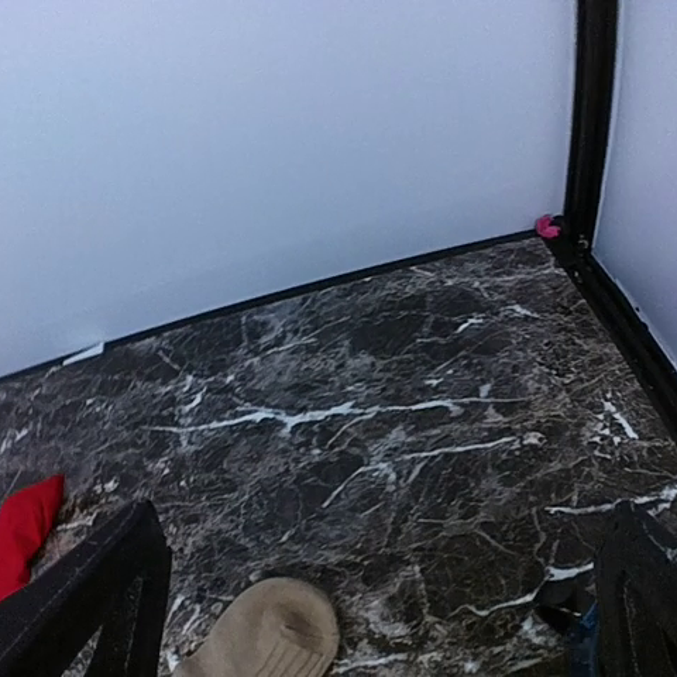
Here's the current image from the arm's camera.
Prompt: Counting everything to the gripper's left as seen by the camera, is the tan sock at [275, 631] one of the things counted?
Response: yes

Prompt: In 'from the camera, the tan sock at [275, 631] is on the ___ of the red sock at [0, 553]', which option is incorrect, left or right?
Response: left

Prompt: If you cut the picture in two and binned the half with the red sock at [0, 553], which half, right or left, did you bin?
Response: left

